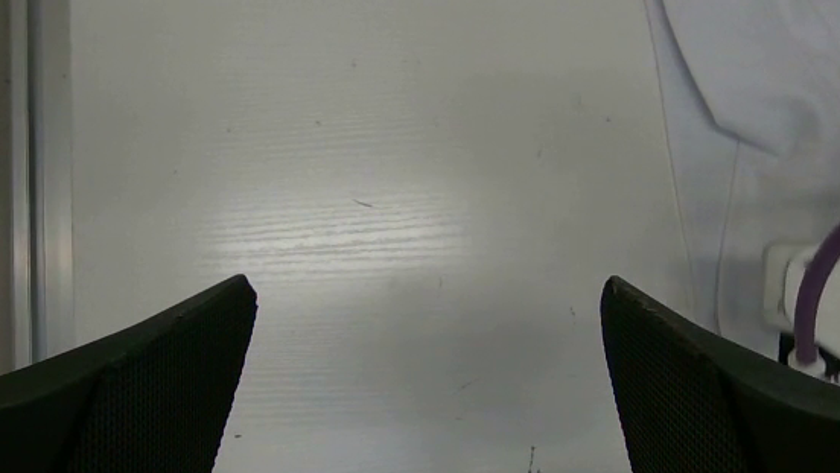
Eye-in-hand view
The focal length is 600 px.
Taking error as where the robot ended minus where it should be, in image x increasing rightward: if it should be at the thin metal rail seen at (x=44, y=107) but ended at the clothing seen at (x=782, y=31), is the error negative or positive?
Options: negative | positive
positive
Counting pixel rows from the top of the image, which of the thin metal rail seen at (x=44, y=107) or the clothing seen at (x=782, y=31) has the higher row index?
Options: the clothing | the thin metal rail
the thin metal rail
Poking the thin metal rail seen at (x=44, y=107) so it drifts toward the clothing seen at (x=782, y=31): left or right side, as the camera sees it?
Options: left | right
left
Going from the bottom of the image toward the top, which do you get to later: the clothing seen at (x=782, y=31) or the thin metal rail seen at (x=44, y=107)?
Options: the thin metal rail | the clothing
the clothing
